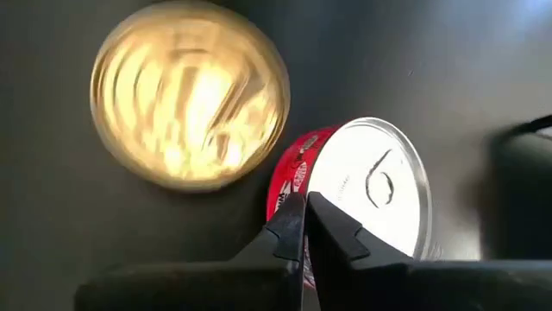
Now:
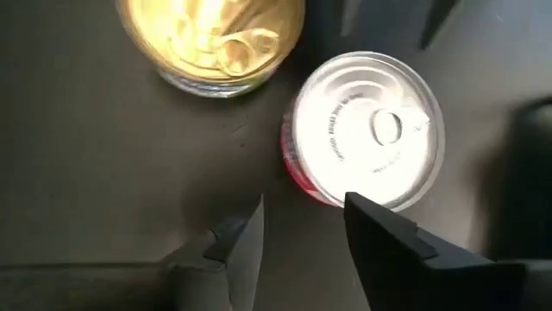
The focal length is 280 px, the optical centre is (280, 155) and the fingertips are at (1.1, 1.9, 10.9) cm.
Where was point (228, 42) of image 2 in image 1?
[219, 135]
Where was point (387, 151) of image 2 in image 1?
[385, 211]
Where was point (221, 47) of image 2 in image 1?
[212, 142]
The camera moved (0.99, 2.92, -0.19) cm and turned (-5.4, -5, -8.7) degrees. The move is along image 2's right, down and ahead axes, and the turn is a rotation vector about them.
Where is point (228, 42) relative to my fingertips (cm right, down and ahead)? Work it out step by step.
Match in image 1: (219, 135)
Lens distortion: small
Corrected for the turn = (219, 135) rotated by (5.4, 5, 8.7) degrees = (249, 102)
Disparity in y = 102 − 42 = 60 px
Pixels from centre = 102 − 155 = -53 px
Depth = (focal length × move down − pixels from centre × move ahead) ÷ disparity = (280 × 2.92 − (-53) × (-0.19)) ÷ 60 = (817.6 − 10.07) ÷ 60 = 807.53 ÷ 60 = 13.5 cm
Right of the camera = (x − centre x) × depth ÷ focal length = (228 − 280) × 13.5 ÷ 280 = -2.5 cm
Down from the camera = (y − centre y) × depth ÷ focal length = (42 − 155) × 13.5 ÷ 280 = -5.4 cm
Offset = (right, down, depth) − fingertips = (-2.5, -5.4, 13.5) − (1.1, 1.9, 10.9) = (-3.6, -7.3, 2.6) cm
Between the fingers? no
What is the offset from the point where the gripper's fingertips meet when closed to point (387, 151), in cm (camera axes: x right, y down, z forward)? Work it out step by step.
Match in image 1: (385, 211)
Lens distortion: small
Corrected for the turn = (385, 211) rotated by (5.4, 5, 8.7) degrees = (404, 203)
Disparity in y = 203 − 151 = 52 px
Pixels from centre = 203 − 155 = 48 px
Depth = (focal length × move down − pixels from centre × move ahead) ÷ disparity = (280 × 2.92 − 48 × (-0.19)) ÷ 52 = (817.6 − (-9.12)) ÷ 52 = 826.72 ÷ 52 = 15.9 cm
Right of the camera = (x − centre x) × depth ÷ focal length = (387 − 280) × 15.9 ÷ 280 = 6.1 cm
Down from the camera = (y − centre y) × depth ÷ focal length = (151 − 155) × 15.9 ÷ 280 = -0.2 cm
Offset = (right, down, depth) − fingertips = (6.1, -0.2, 15.9) − (1.1, 1.9, 10.9) = (5.0, -2.1, 5.0) cm
Between the fingers? no
